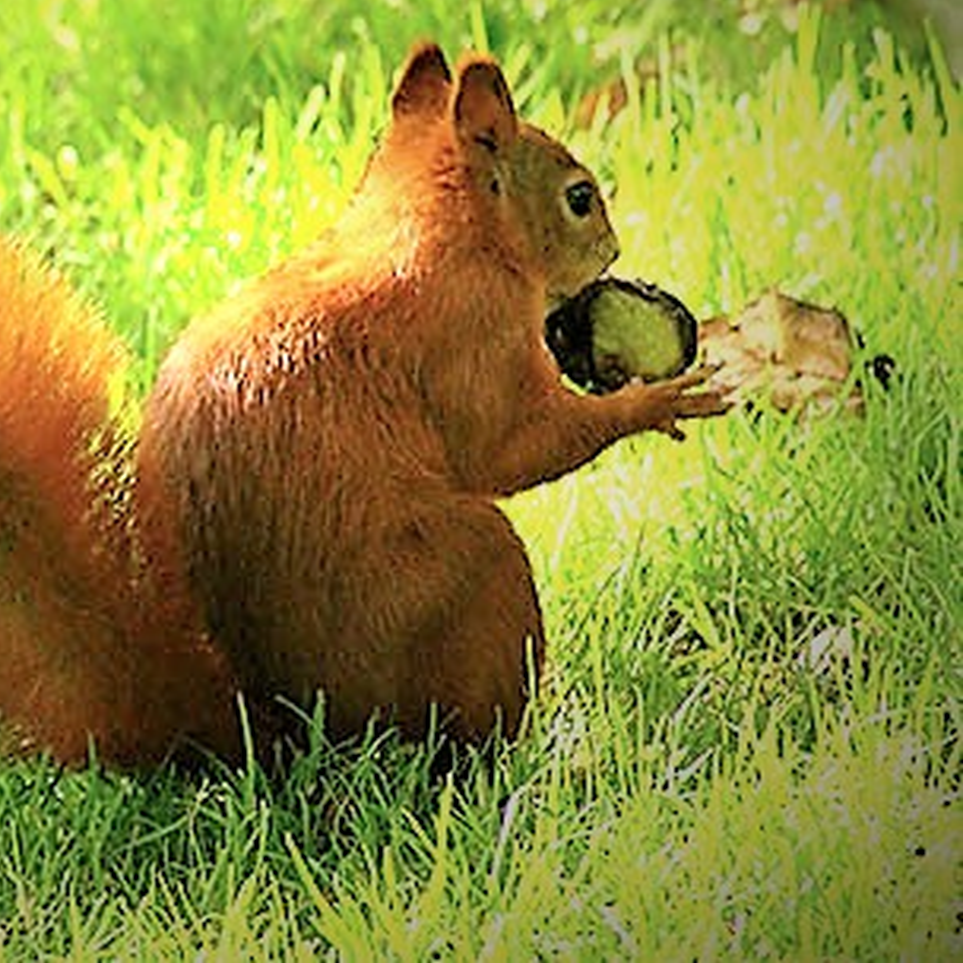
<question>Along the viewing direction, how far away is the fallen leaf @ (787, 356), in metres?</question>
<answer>1.127 m.</answer>
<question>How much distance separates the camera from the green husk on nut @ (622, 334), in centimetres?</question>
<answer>109.6 cm.</answer>
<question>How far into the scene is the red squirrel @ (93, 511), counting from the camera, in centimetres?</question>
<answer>107.2 cm.</answer>
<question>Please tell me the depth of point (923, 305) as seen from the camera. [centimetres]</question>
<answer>112.5 cm.</answer>
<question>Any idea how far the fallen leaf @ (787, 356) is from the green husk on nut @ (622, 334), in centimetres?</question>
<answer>5.8 cm.</answer>
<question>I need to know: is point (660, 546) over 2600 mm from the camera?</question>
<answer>No.</answer>
